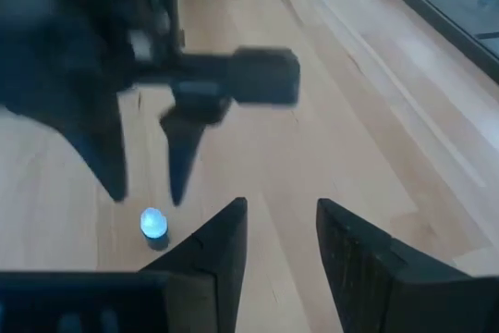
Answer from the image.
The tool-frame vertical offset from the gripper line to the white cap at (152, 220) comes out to 6.0 cm down.
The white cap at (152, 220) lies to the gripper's left.
